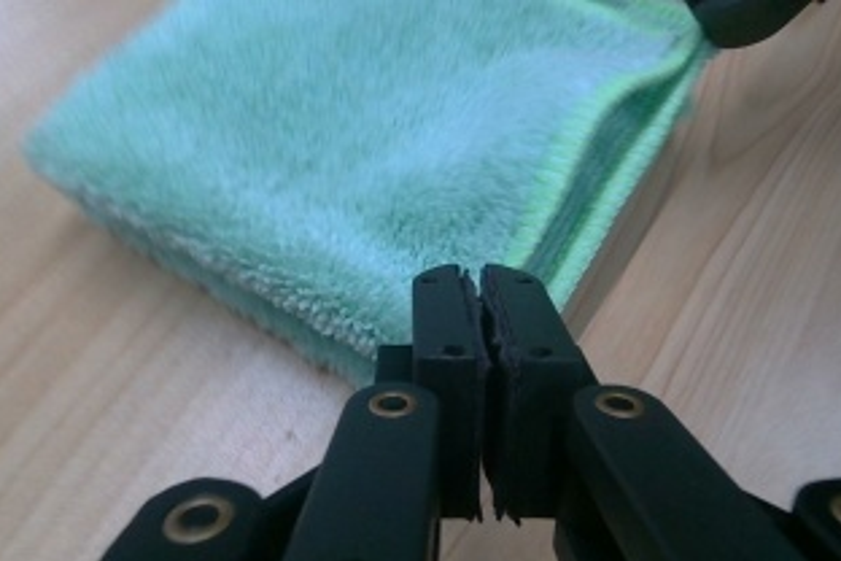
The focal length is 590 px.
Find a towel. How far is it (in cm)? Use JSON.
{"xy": [316, 146], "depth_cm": 14.1}
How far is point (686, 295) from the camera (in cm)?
15.3
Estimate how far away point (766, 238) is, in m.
0.161
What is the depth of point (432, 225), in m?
0.129
